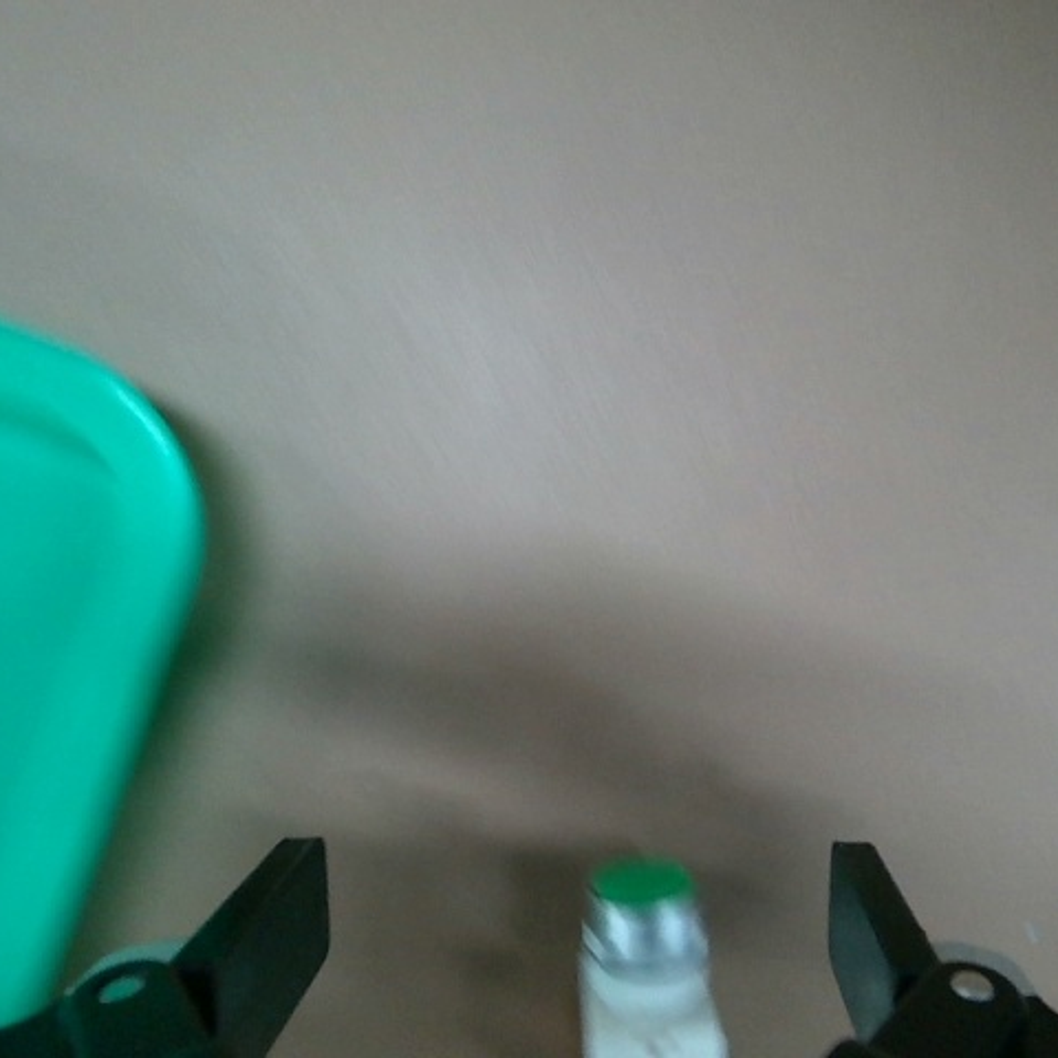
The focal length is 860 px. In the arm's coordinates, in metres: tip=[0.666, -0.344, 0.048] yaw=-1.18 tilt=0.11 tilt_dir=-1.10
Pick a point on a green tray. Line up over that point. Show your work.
Green tray: pixel (62, 508)
Spot straight below the gripper: (571, 761)
Error right in the picture ≈ -0.120 m
Error up in the picture ≈ 0.069 m
Picture right, in the arm's axes = (cos(yaw), sin(yaw)) = (cos(-1.18), sin(-1.18)) = (0.381, -0.925)
Picture up, in the arm's axes = (-sin(yaw), cos(yaw)) = (0.925, 0.381)
Move = error right × picture right + error up × picture up = -0.120 × (0.381, -0.925) + 0.069 × (0.925, 0.381) = (0.018, 0.137) m
New position = tip + move = (0.666, -0.344) + (0.018, 0.137) = (0.684, -0.207) m
Length of the move = √(0.018² + 0.137²) = 0.138 m
Lined up before the move (within 0.02 m)? 0.138 ≥ 0.02, so no
